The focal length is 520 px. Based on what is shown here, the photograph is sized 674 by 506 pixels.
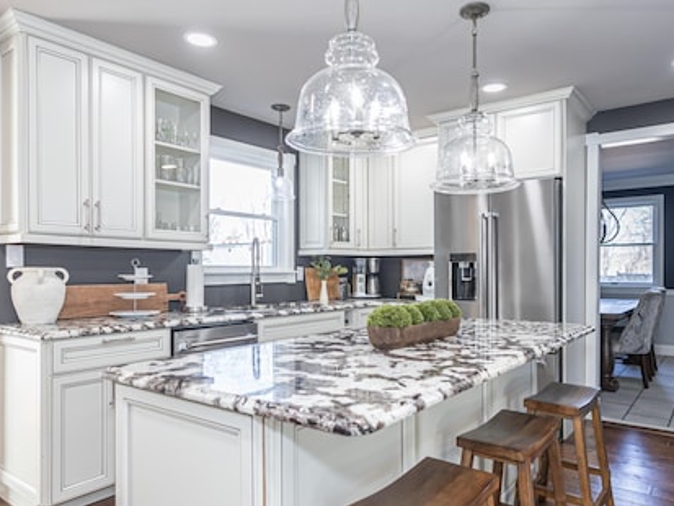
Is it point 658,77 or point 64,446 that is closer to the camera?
point 64,446

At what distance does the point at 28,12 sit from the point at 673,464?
170 inches

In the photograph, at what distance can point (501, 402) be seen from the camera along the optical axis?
2.31 m

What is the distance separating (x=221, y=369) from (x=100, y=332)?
4.38ft

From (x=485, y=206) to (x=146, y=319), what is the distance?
2.48 meters

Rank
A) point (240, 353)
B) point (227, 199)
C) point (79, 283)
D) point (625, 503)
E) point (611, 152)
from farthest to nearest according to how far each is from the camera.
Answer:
point (611, 152) → point (227, 199) → point (79, 283) → point (625, 503) → point (240, 353)

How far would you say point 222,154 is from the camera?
4.10 meters

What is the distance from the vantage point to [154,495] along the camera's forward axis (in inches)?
57.7

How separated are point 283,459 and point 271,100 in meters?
3.16

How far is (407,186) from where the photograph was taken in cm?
464

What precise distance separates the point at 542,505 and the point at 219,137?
328cm

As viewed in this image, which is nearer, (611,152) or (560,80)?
(560,80)

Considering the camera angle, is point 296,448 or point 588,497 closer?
point 296,448

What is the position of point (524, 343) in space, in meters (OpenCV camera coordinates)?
(0.72, 0.35, 1.91)

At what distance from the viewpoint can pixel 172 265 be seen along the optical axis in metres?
3.64

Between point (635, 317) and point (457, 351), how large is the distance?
13.5 feet

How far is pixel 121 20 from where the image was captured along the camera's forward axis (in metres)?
2.76

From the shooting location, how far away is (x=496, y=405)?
88.9 inches

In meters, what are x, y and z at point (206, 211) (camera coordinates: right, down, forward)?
(-0.86, -0.27, 3.53)

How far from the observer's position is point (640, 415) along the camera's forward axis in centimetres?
399

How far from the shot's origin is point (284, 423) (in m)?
1.23

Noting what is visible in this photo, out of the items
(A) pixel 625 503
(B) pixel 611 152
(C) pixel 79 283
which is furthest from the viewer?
(B) pixel 611 152

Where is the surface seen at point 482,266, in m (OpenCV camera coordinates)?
(1.09, 0.11, 3.80)
